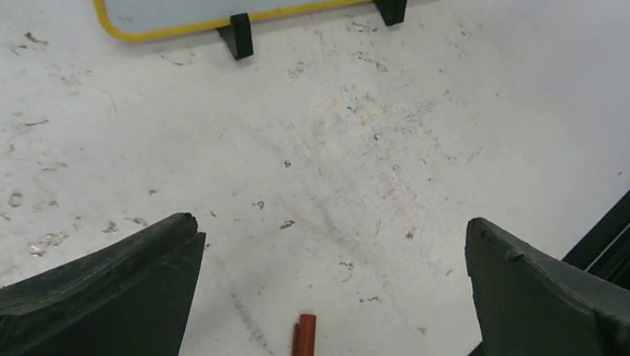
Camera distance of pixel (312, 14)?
Around 39.0 centimetres
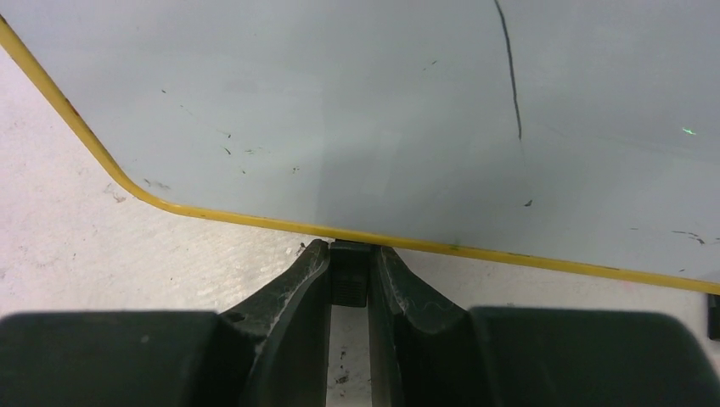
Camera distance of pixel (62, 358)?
Around 3.0 centimetres
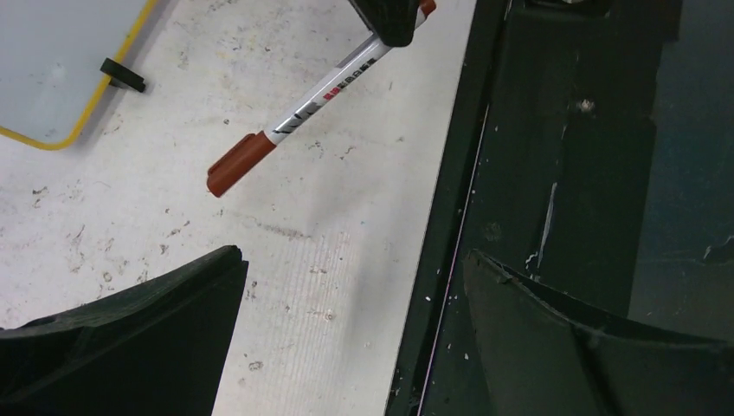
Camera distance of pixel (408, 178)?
Around 31.3 centimetres
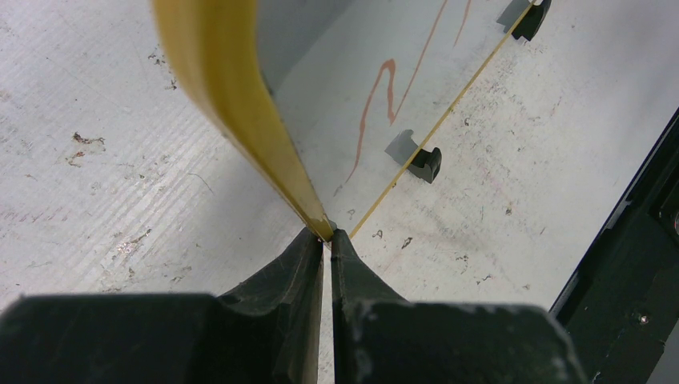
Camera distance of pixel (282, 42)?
Around 21.6 centimetres
